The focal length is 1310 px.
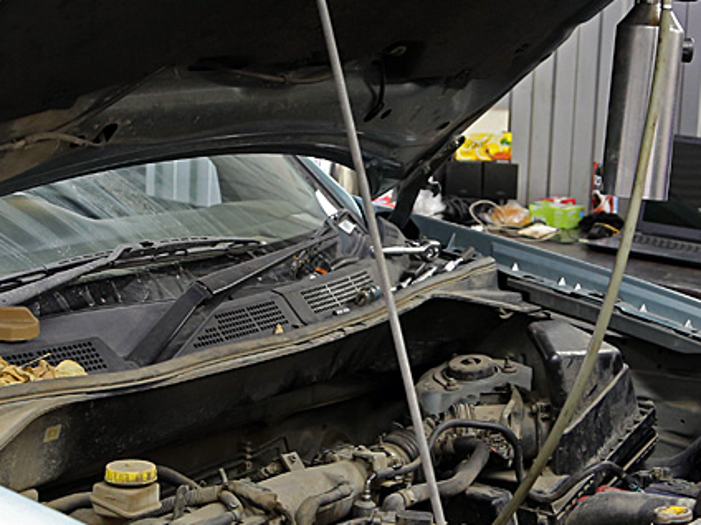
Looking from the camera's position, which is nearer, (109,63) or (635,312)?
(109,63)

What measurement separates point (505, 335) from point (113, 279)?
2.79 ft

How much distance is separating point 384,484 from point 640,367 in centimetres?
80

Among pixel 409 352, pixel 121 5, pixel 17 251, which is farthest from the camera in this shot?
pixel 409 352

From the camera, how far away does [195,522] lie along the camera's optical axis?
1.82 meters

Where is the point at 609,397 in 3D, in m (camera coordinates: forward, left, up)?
(2.42, -0.49, -0.25)

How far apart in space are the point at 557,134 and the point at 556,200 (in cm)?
41

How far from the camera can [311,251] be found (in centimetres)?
253

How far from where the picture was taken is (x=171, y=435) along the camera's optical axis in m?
2.10

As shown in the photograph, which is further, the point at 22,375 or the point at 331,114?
the point at 331,114

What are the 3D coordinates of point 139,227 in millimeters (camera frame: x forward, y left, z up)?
(2450, 377, 64)

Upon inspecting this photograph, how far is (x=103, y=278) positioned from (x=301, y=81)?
1.55ft

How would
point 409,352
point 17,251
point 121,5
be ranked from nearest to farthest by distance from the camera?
point 121,5, point 17,251, point 409,352

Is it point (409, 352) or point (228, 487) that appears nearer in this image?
point (228, 487)

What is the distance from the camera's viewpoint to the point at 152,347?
6.86 feet

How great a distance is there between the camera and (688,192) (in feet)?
17.0

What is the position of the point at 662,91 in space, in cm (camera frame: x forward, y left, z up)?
(180, -44, 24)

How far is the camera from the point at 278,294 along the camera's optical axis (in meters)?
2.33

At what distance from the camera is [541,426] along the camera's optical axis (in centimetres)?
245

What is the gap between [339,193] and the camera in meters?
2.83

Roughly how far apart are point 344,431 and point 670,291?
0.82 meters

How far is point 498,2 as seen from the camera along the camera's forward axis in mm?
2247

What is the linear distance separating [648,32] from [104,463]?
1015 millimetres
